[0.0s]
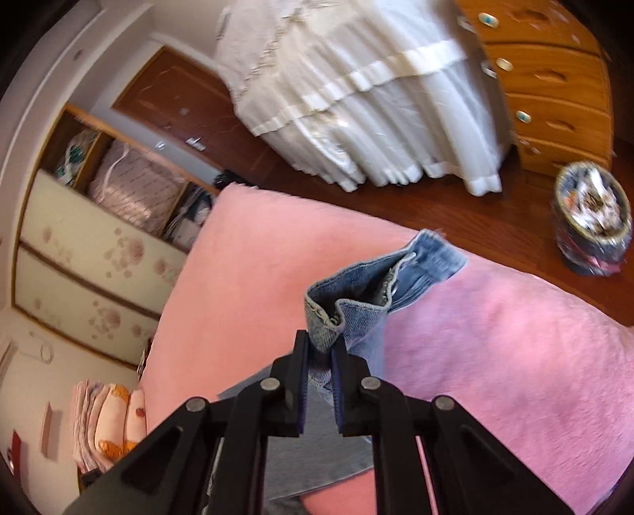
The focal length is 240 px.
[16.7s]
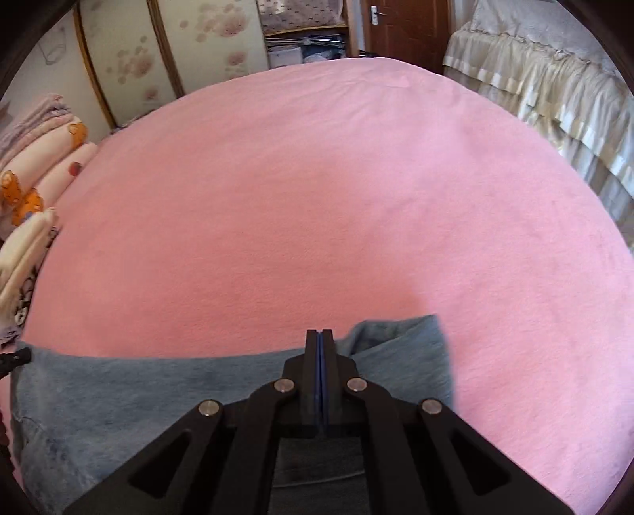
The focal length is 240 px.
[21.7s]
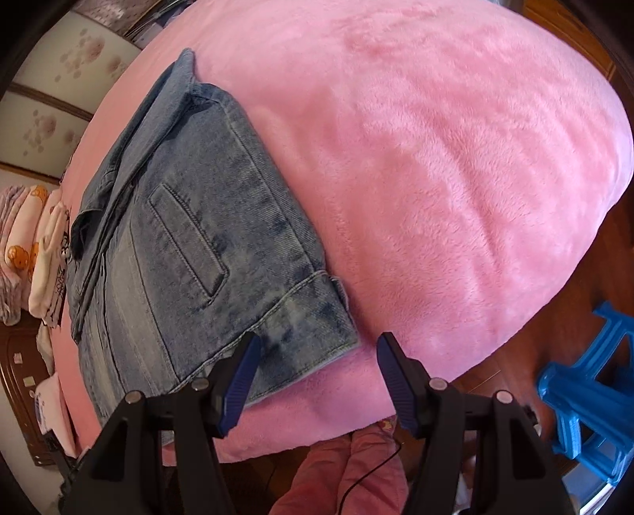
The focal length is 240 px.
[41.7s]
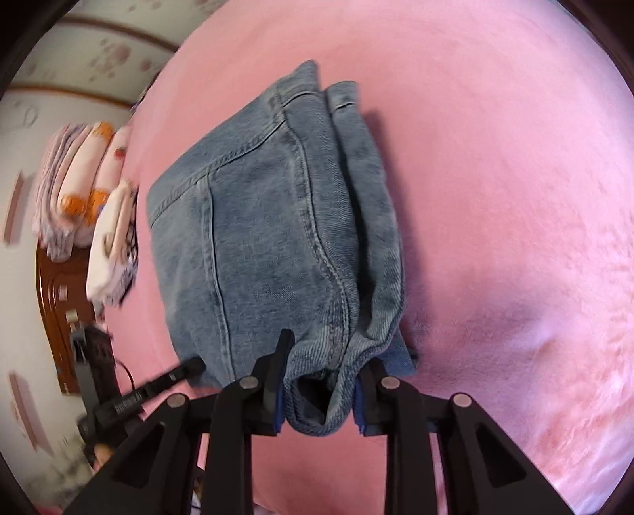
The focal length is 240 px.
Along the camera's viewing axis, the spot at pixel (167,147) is 0.41 m out.
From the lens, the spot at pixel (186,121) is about 0.37 m away.
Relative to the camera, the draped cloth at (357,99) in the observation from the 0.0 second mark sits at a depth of 0.64 m.
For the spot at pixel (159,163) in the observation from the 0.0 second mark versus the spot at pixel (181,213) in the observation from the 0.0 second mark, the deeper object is the spot at pixel (181,213) in the observation from the 0.0 second mark.
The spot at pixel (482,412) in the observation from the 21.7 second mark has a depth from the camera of 0.06 m.
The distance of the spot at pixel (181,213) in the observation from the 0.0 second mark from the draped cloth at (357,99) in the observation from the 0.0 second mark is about 1.95 m.
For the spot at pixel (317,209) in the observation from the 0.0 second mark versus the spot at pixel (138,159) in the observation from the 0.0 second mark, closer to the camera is the spot at pixel (317,209) in the observation from the 0.0 second mark.
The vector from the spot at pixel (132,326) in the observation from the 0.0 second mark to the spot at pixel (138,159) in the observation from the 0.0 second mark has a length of 1.54 m.
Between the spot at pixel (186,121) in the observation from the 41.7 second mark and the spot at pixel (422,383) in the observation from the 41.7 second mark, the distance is 0.56 m.
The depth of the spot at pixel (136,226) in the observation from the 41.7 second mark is 0.50 m.
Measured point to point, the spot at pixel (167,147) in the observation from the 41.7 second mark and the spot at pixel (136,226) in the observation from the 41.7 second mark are 0.23 m apart.
